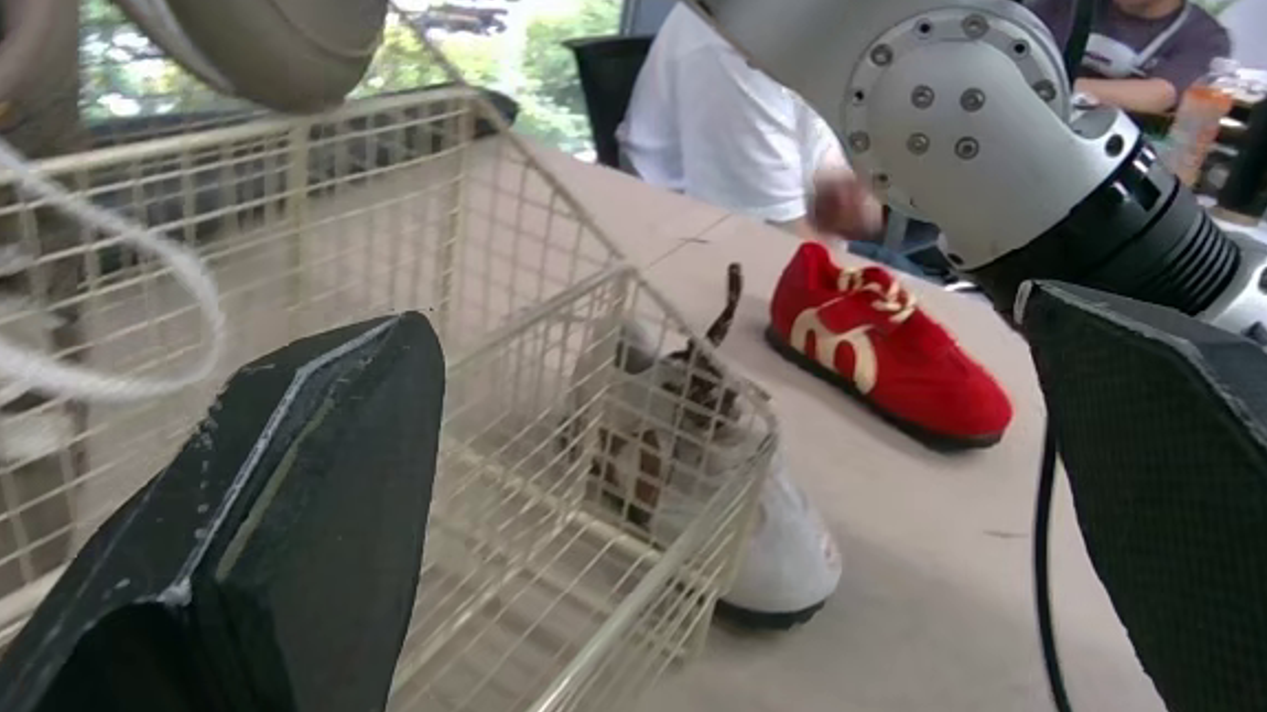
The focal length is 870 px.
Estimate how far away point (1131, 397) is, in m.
0.078
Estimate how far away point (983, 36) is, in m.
0.210
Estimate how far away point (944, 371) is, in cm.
48.6
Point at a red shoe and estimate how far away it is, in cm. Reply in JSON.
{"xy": [849, 325], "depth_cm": 51.8}
